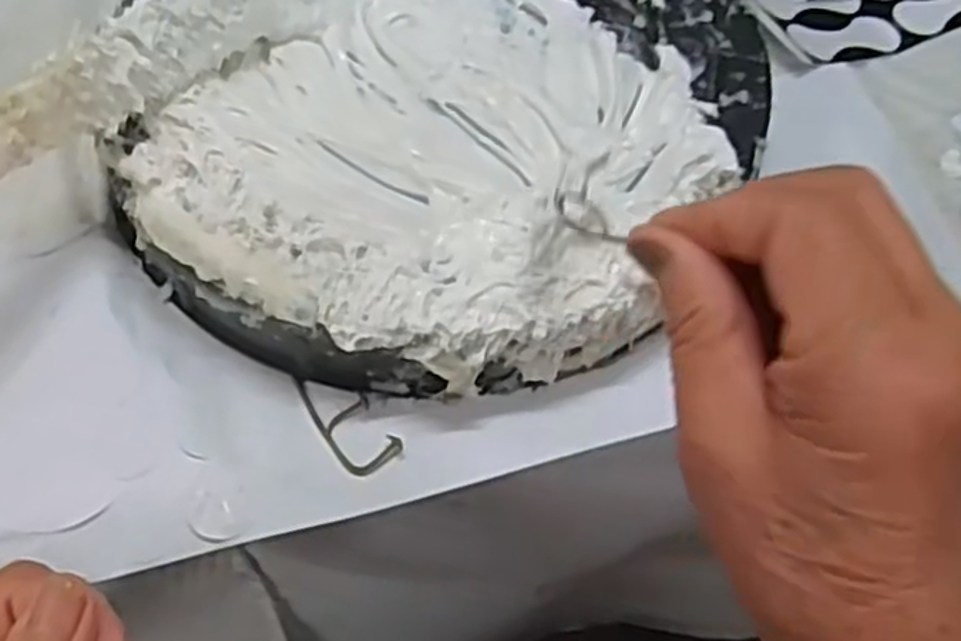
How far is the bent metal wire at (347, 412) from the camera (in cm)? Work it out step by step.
Opposite edges: (297, 378), (364, 478)
Actual span ≈ 4.4 cm
Span in pixels = √((364 - 297)² + (478 - 378)²) = 120 px
Focal length ≈ 950 px
Depth = focal length × actual span / span in pixels = 950 × 4.4 / 120 = 34.8 cm
